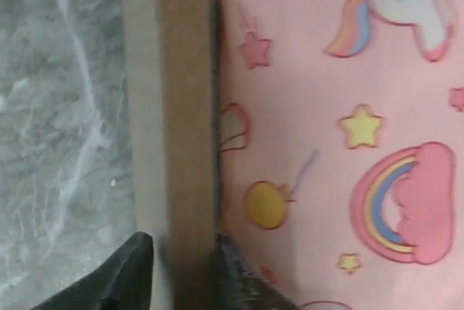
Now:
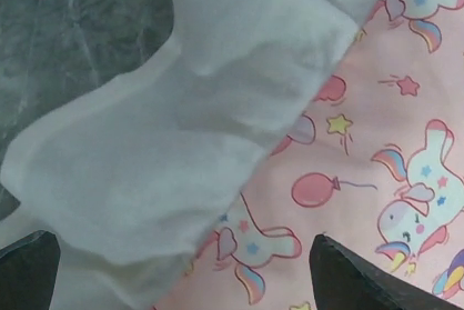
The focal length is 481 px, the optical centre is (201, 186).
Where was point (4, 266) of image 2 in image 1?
on the gripper
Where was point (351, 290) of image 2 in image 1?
on the gripper
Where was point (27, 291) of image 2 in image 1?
on the gripper
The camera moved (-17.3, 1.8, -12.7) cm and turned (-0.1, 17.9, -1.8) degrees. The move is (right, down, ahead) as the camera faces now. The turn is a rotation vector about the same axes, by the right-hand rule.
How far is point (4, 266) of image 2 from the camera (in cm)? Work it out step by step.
Same point in image 1: it moves with the camera, so can't triangulate
Depth by eye ≈ 11.1 cm
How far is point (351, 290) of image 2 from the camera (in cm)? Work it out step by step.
Same point in image 1: it moves with the camera, so can't triangulate
Depth by eye ≈ 10.7 cm
